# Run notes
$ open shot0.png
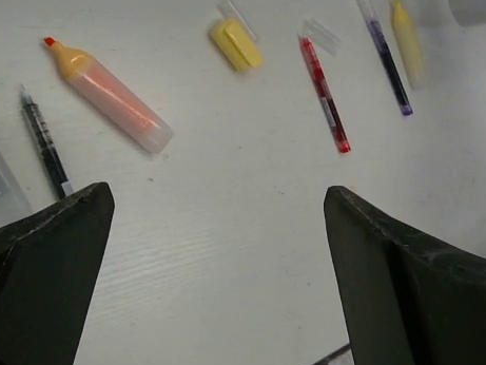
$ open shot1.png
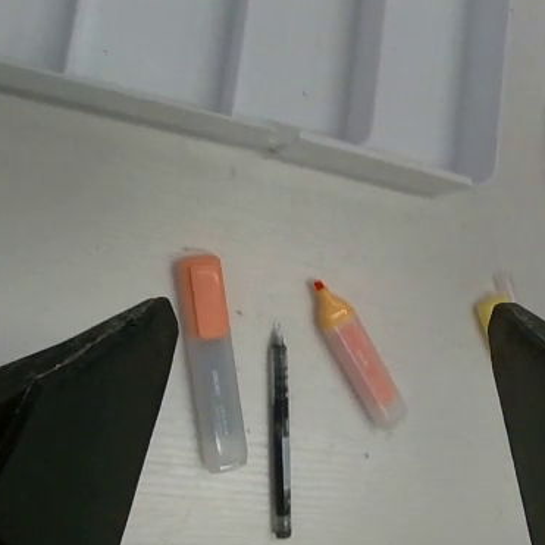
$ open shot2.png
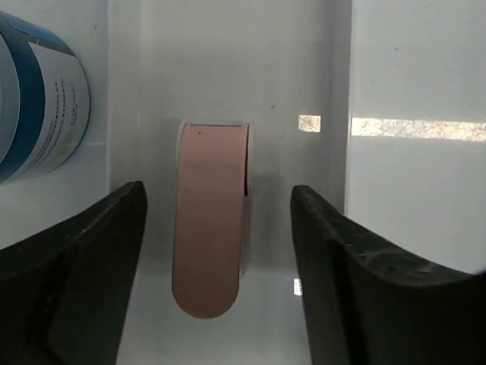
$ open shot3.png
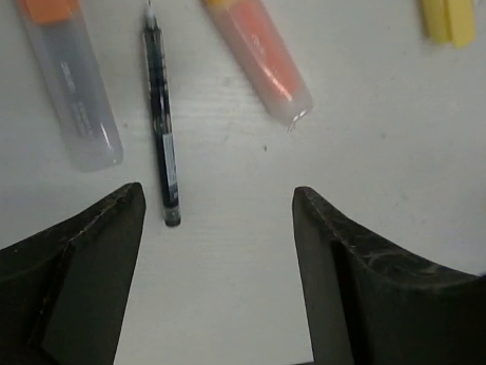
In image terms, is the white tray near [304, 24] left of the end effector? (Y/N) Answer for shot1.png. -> Y
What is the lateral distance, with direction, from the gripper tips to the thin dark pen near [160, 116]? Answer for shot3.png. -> My estimate is 31 mm left.
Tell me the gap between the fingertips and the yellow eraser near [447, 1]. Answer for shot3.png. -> The fingertips are 171 mm from the yellow eraser near [447, 1].
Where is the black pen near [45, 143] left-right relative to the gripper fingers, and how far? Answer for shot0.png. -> Roughly 110 mm left.
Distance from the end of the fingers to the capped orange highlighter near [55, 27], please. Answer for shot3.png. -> About 99 mm.
